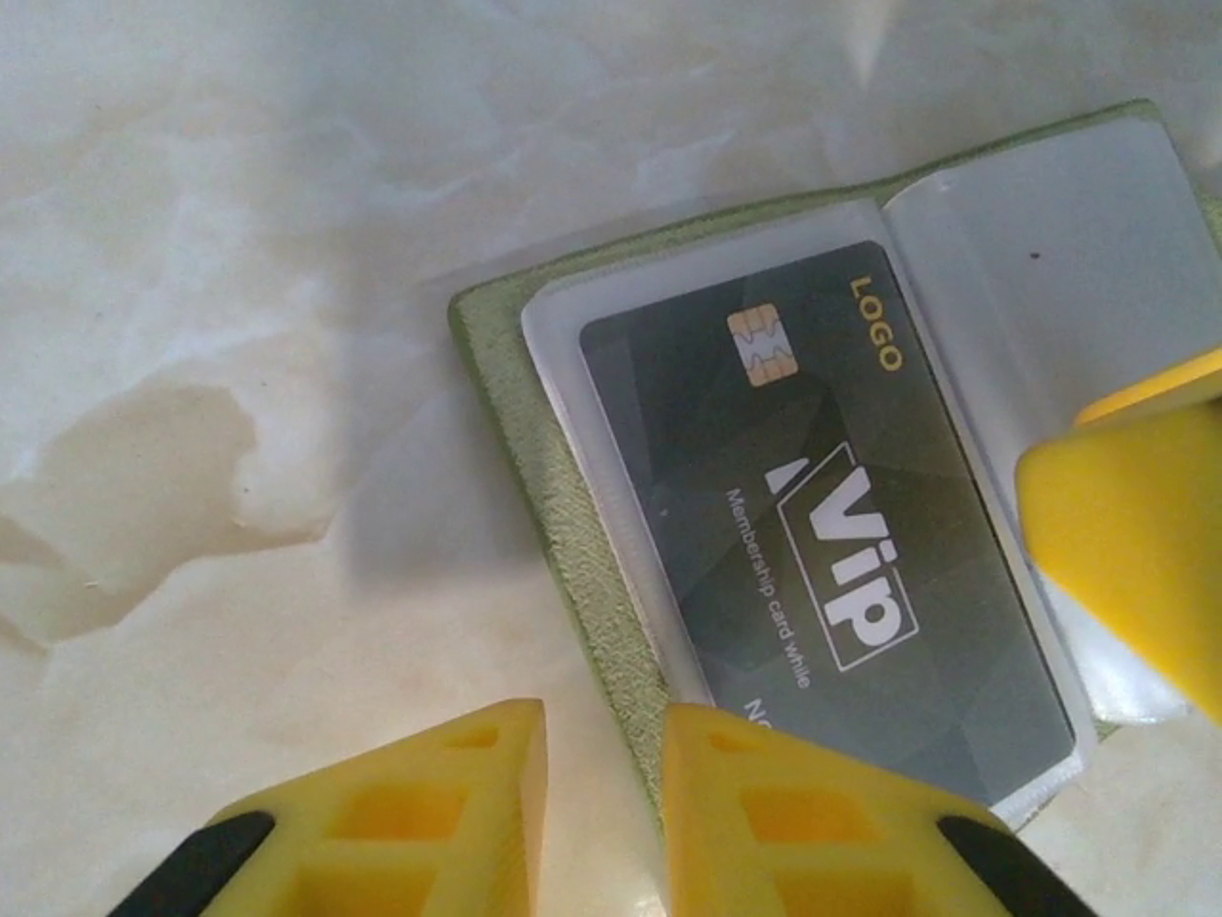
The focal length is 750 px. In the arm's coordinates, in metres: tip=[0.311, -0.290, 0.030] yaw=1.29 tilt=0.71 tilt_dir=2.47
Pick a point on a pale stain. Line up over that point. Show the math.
Pale stain: pixel (151, 478)
Where the gripper would land: (573, 723)
Gap right in the picture ≈ -0.057 m
Gap up in the picture ≈ 0.031 m
Picture right, in the arm's axes = (cos(yaw), sin(yaw)) = (cos(1.29), sin(1.29)) = (0.277, 0.961)
Picture up, in the arm's axes = (-sin(yaw), cos(yaw)) = (-0.961, 0.277)
Move = gap right × picture right + gap up × picture up = -0.057 × (0.277, 0.961) + 0.031 × (-0.961, 0.277) = (-0.046, -0.046) m
Target = tip + move = (0.311, -0.290) + (-0.046, -0.046) = (0.265, -0.336) m
Length of the move = √((-0.046)² + (-0.046)²) = 0.065 m
Lined up already (within 0.02 m)? 0.065 ≥ 0.02, so no
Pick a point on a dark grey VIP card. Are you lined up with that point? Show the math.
Dark grey VIP card: pixel (841, 553)
Where the gripper would land: (573, 723)
Gap right in the picture ≈ 0.037 m
Gap up in the picture ≈ 0.024 m
Picture right, in the arm's axes = (cos(yaw), sin(yaw)) = (cos(1.29), sin(1.29)) = (0.277, 0.961)
Picture up, in the arm's axes = (-sin(yaw), cos(yaw)) = (-0.961, 0.277)
Move = gap right × picture right + gap up × picture up = 0.037 × (0.277, 0.961) + 0.024 × (-0.961, 0.277) = (-0.013, 0.042) m
Target = tip + move = (0.311, -0.290) + (-0.013, 0.042) = (0.298, -0.248) m
Length of the move = √((-0.013)² + 0.042²) = 0.044 m
Lined up (within 0.02 m)? 0.044 ≥ 0.02, so no
